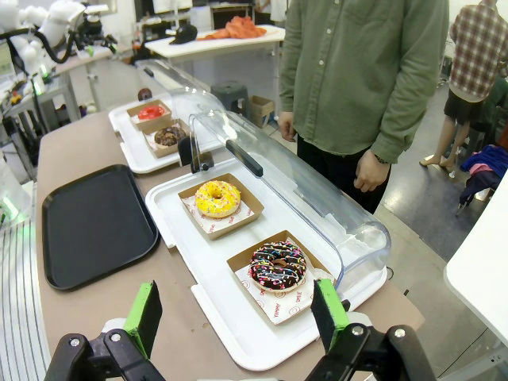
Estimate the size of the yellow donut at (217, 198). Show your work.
True size ≈ 9.1 cm
Edges: (195, 199), (240, 199)
Size in the image = 240 - 195 = 45 px
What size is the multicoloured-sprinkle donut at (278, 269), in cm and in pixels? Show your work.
True size ≈ 9.2 cm
Edges: (249, 267), (305, 264)
Size in the image = sqrt((305 - 249)^2 + (267 - 264)^2) = 56 px
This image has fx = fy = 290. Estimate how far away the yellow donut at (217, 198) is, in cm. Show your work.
Depth = focal length * true size / size in the image = 290 * 9.1 / 45 = 58.6 cm
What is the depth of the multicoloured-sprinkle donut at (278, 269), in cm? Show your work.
Depth = focal length * true size / size in the image = 290 * 9.2 / 56 = 47.6 cm
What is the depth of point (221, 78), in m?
2.508
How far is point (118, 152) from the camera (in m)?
0.780
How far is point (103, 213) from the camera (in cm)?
60.1
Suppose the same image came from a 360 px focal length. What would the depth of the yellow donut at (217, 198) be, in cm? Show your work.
Depth = focal length * true size / size in the image = 360 * 9.1 / 45 = 72.8 cm
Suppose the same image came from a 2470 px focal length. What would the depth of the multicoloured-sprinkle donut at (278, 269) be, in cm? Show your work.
Depth = focal length * true size / size in the image = 2470 * 9.2 / 56 = 405.8 cm
